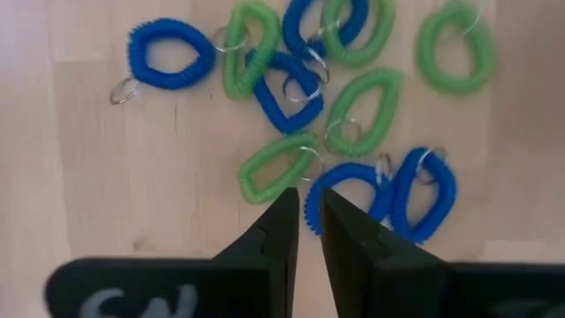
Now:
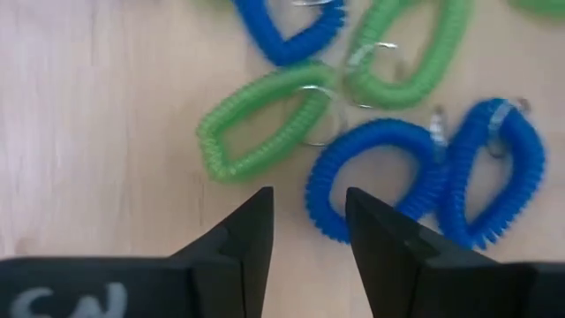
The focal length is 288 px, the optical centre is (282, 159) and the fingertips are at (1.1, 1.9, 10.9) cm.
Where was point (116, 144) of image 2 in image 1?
[189, 181]
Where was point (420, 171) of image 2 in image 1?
[376, 195]
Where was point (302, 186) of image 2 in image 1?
[302, 205]
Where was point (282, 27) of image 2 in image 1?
[285, 112]
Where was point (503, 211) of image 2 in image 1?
[434, 219]
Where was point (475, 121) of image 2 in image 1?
[408, 163]
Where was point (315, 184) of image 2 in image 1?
[310, 204]
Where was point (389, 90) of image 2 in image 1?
[352, 146]
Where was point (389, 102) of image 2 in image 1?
[352, 153]
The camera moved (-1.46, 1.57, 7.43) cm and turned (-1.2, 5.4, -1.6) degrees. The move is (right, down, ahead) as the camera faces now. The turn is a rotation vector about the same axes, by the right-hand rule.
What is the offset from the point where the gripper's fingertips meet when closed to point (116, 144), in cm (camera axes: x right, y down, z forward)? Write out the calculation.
In image 1: (189, 181)
Lens distortion: small
Corrected for the turn = (189, 181) rotated by (1.2, -5.4, 1.6) degrees = (158, 173)
Parallax in x = 158 - 116 = 42 px
Pixels from centre = 158 - 282 = -124 px
Depth = (focal length * move right - pixels from centre * move ahead) / parallax = (288 * (-1.46) - (-124) * 7.43) / 42 = (-420.48 - (-921.32)) / 42 = 500.84 / 42 = 11.9 cm
Right of the camera = (x - centre x) * depth / focal length = (116 - 282) * 11.9 / 288 = -6.9 cm
Down from the camera = (y - centre y) * depth / focal length = (144 - 159) * 11.9 / 288 = -0.6 cm
From the fingertips = (right, down, depth) - fingertips = (-6.9, -0.6, 11.9) - (1.1, 1.9, 10.9) = (-8.0, -2.5, 1.0) cm
Between the fingers? no
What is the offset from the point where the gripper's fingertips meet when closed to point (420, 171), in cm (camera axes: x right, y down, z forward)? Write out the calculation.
In image 1: (376, 195)
Lens distortion: small
Corrected for the turn = (376, 195) rotated by (1.2, -5.4, 1.6) degrees = (346, 190)
Parallax in x = 346 - 420 = -74 px
Pixels from centre = 346 - 282 = 64 px
Depth = (focal length * move right - pixels from centre * move ahead) / parallax = (288 * (-1.46) - 64 * 7.43) / (-74) = (-420.48 - 475.52) / (-74) = -896 / (-74) = 12.1 cm
Right of the camera = (x - centre x) * depth / focal length = (420 - 282) * 12.1 / 288 = 5.8 cm
Down from the camera = (y - centre y) * depth / focal length = (171 - 159) * 12.1 / 288 = 0.5 cm
From the fingertips = (right, down, depth) - fingertips = (5.8, 0.5, 12.1) - (1.1, 1.9, 10.9) = (4.7, -1.4, 1.2) cm
Between the fingers? no
